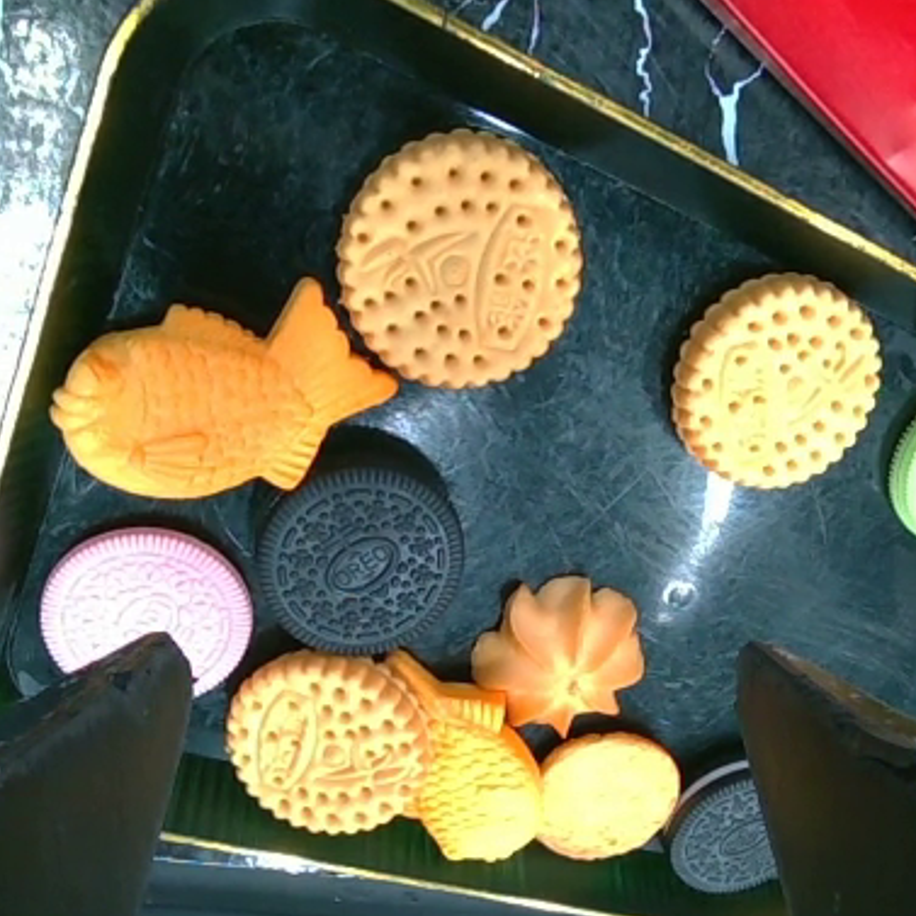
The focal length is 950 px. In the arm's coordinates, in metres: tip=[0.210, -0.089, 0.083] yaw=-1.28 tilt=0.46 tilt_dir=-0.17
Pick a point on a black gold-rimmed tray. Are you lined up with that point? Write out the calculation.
Black gold-rimmed tray: at (273, 69)
Where the gripper would land: (412, 505)
Offset right in the picture ~ -0.021 m
Offset up in the picture ~ 0.084 m
Picture right, in the arm's axes = (cos(yaw), sin(yaw)) = (cos(-1.28), sin(-1.28)) = (0.287, -0.958)
Picture up, in the arm's axes = (-sin(yaw), cos(yaw)) = (0.958, 0.287)
Move = offset right * picture right + offset up * picture up = -0.021 * (0.287, -0.958) + 0.084 * (0.958, 0.287) = (0.074, 0.044) m
Goal = tip + move = (0.210, -0.089) + (0.074, 0.044) = (0.284, -0.045) m
Distance to move = sqrt(0.074**2 + 0.044**2) = 0.086 m
Lined up (within 0.02 m)? 0.086 >= 0.02, so no
